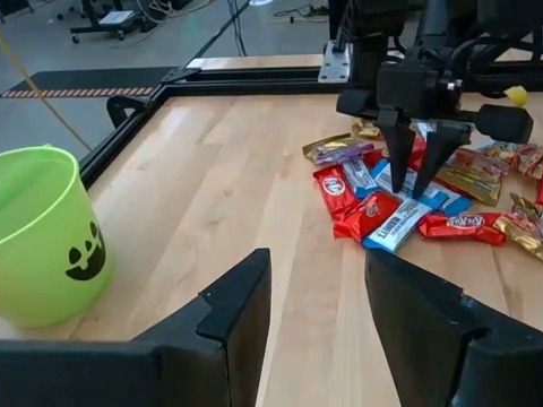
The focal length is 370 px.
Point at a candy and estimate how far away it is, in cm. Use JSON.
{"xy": [363, 219], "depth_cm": 37.2}
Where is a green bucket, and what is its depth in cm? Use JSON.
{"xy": [14, 244], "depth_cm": 26.7}
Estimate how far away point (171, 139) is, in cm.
56.9
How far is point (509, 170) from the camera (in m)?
0.41
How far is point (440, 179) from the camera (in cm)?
41.0
